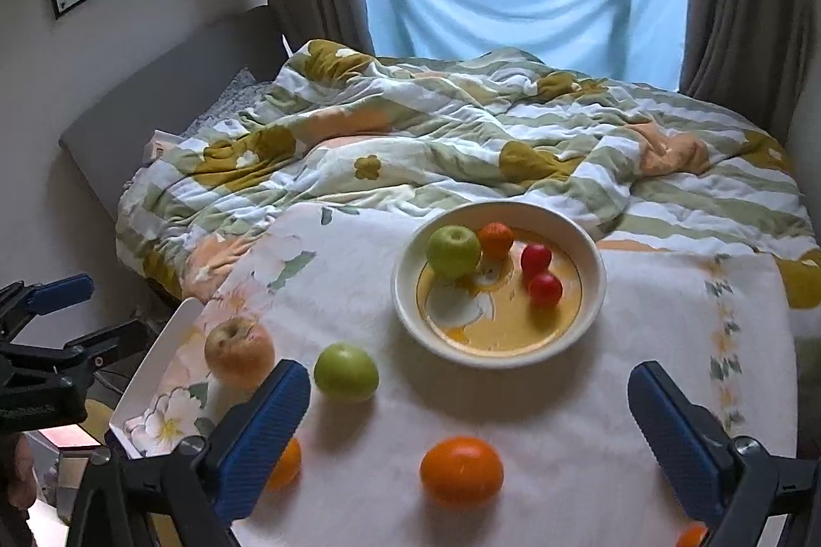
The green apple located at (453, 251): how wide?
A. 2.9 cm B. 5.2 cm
B

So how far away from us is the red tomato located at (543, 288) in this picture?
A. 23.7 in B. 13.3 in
B

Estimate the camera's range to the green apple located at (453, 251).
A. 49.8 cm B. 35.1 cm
B

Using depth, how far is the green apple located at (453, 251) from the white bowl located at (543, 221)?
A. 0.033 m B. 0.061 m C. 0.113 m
C

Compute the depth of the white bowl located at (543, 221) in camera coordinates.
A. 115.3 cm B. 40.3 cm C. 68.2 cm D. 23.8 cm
B

